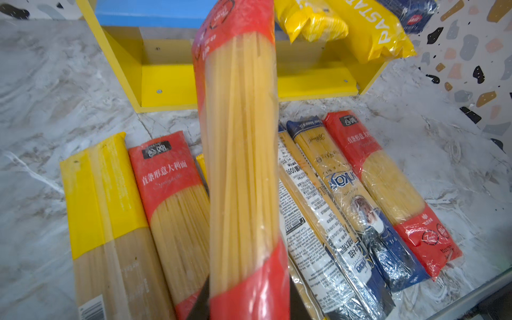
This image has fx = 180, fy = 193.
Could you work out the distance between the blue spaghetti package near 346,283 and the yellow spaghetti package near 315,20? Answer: 28.2cm
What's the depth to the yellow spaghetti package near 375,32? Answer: 22.3cm
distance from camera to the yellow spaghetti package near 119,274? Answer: 19.2cm
